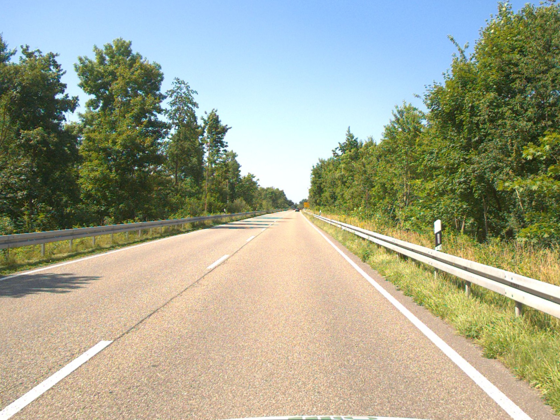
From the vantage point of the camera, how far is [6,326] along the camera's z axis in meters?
7.39

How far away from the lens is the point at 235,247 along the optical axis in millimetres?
21235

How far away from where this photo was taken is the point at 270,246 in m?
22.5

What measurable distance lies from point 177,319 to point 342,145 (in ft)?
202

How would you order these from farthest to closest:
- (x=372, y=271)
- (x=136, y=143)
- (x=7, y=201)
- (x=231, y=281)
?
(x=136, y=143) > (x=7, y=201) > (x=372, y=271) > (x=231, y=281)

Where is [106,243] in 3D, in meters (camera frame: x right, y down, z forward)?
(-6.53, 1.20, 21.53)

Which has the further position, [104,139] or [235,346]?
[104,139]

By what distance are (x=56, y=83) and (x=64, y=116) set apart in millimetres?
1773

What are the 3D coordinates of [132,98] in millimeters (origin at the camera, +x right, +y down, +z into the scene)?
(-10886, -7886, 42202)

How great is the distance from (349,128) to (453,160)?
156 feet

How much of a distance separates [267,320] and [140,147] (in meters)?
33.0

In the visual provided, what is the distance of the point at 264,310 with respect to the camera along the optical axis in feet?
27.9

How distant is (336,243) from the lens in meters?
25.0

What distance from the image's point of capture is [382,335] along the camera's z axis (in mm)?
6870

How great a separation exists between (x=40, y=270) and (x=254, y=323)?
7.91 m

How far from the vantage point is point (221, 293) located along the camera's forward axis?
1006cm

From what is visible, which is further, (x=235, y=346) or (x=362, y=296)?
(x=362, y=296)

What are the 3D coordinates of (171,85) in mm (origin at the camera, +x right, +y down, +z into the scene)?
(-11725, -12856, 61544)

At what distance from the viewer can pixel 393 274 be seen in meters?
12.2

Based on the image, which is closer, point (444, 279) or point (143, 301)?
point (143, 301)

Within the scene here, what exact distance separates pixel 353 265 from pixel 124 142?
87.3ft

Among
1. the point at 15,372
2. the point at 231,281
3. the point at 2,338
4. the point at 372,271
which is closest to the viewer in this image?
the point at 15,372

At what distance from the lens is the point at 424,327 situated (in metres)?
7.34
